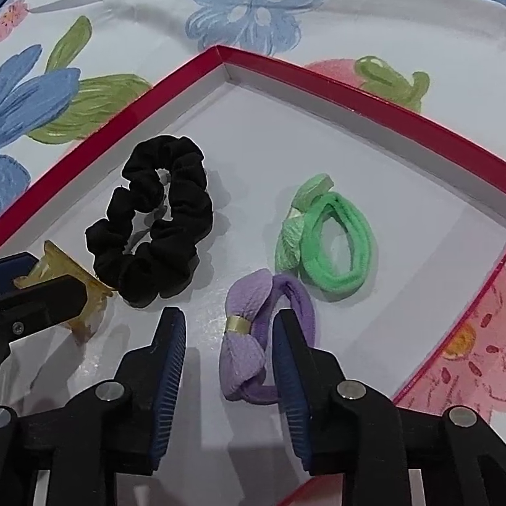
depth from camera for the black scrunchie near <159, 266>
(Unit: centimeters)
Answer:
~16.7 centimeters
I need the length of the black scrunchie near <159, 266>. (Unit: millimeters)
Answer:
~79 millimeters
